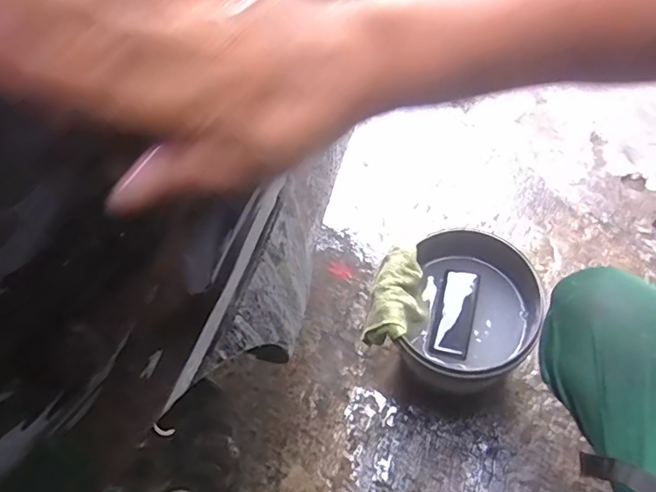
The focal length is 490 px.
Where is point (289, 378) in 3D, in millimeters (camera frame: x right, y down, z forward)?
(-68, 242, 930)

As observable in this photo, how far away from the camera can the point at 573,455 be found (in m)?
0.796

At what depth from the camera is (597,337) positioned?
1.716 feet

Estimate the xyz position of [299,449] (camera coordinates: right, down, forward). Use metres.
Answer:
(-0.045, 0.343, 0.865)

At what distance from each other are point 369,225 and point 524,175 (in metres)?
0.367

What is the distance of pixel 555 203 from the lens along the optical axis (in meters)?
1.021

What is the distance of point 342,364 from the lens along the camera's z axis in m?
0.934

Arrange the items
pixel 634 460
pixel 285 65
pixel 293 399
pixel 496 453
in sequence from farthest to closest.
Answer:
pixel 293 399 > pixel 496 453 > pixel 634 460 > pixel 285 65

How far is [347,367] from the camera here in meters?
0.929

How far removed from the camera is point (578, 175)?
1102mm

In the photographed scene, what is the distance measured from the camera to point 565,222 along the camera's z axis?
3.265 feet

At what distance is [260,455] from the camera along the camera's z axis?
2.840 ft

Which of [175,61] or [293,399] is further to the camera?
[293,399]

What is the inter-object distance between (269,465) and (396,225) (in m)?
0.518

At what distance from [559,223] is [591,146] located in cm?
28.8

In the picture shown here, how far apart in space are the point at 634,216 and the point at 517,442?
56.8cm

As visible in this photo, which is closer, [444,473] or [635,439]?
[635,439]

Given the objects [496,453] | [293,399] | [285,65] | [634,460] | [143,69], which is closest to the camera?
[143,69]

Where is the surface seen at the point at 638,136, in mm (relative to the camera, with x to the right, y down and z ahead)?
(743, -261, 1110)

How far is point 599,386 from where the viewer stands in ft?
1.683

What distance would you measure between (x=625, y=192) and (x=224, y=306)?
1.049 m

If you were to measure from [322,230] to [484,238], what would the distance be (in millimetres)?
406

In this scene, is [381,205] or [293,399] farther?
[381,205]
